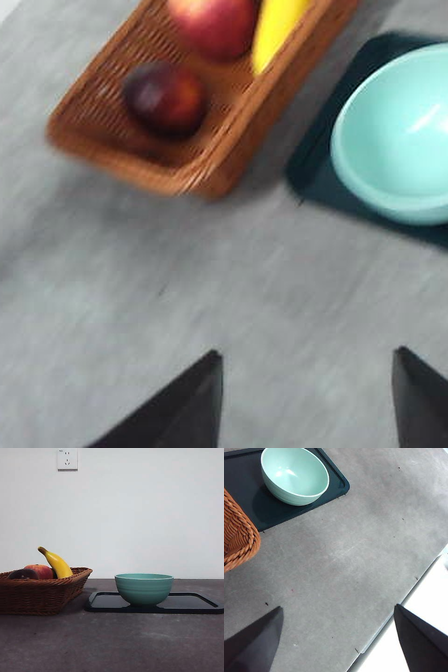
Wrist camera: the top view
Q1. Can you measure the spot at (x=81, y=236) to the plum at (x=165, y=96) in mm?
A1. My estimate is 144 mm.

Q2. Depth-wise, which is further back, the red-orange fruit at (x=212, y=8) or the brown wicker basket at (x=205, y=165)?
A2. The red-orange fruit is farther.

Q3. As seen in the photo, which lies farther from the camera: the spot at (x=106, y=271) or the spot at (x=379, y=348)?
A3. That's the spot at (x=106, y=271).

